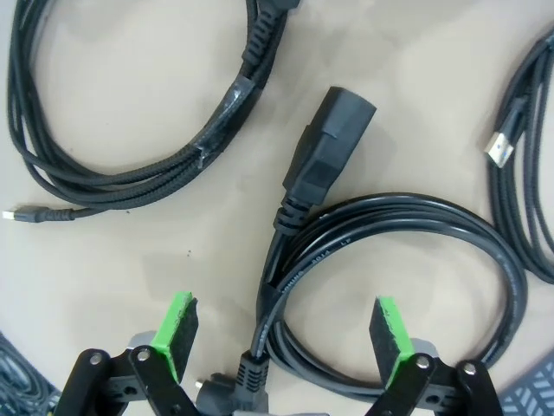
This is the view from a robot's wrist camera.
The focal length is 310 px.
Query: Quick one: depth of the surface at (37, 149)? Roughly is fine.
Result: around 13 cm
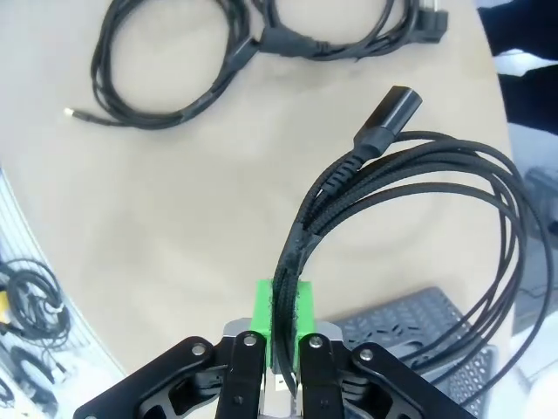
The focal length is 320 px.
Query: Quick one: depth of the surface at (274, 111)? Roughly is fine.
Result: around 28 cm
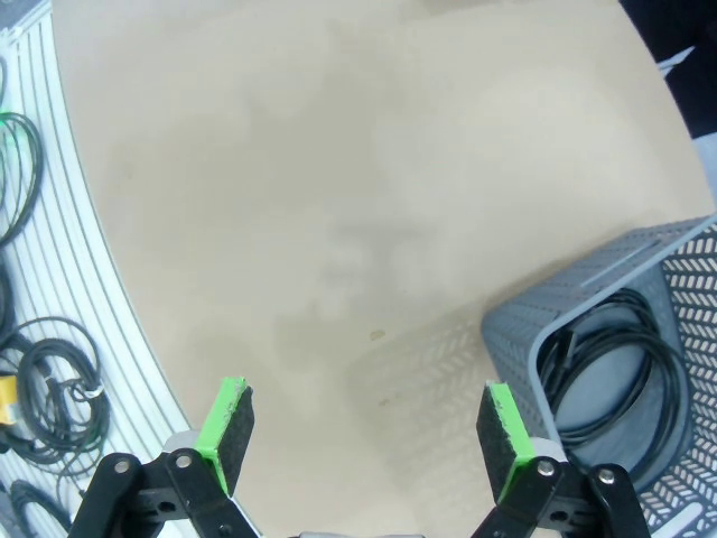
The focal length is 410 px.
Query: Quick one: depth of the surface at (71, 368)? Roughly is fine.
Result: around 48 cm
